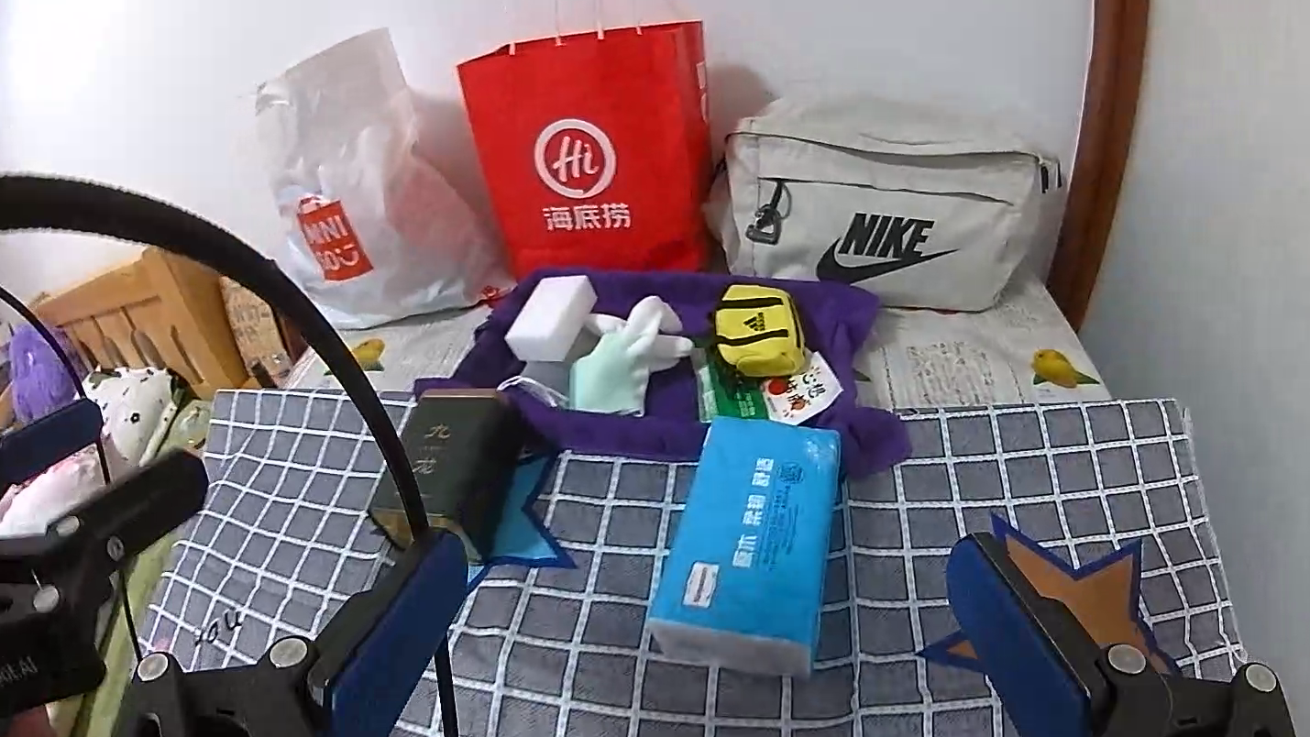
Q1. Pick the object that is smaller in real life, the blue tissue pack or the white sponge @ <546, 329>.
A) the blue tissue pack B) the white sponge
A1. B) the white sponge

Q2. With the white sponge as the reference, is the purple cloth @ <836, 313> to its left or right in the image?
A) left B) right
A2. B) right

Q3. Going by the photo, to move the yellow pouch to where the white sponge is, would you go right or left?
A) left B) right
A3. A) left

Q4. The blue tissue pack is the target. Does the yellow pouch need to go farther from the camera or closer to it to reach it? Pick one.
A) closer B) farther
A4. A) closer

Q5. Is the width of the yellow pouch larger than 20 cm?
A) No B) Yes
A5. A) No

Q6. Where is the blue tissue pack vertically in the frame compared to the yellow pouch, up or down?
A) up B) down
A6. B) down

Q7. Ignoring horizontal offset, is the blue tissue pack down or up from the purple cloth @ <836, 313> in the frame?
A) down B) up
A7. A) down

